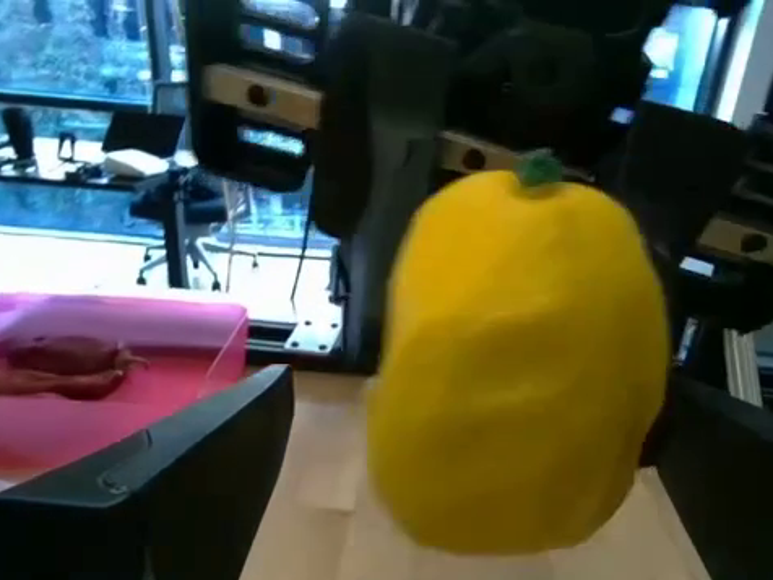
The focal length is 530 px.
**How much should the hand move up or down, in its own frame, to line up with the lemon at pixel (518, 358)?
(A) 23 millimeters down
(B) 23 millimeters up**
B

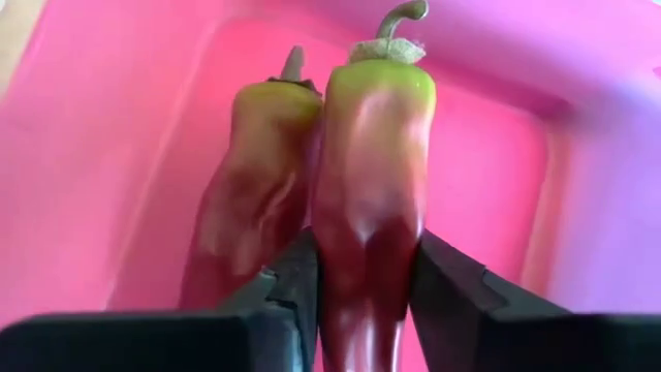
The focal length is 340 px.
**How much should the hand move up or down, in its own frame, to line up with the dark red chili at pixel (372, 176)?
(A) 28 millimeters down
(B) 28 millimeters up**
B

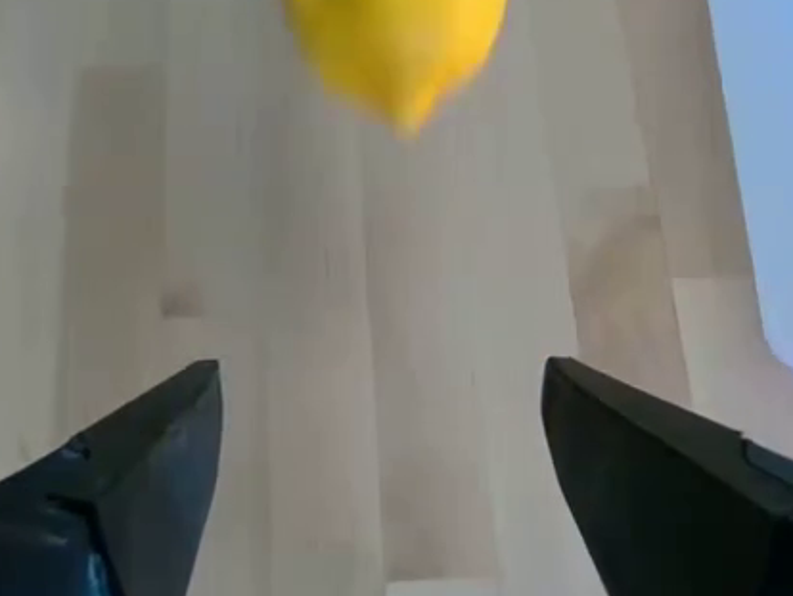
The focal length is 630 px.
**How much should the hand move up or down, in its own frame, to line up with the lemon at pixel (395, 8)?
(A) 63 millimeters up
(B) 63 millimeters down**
A

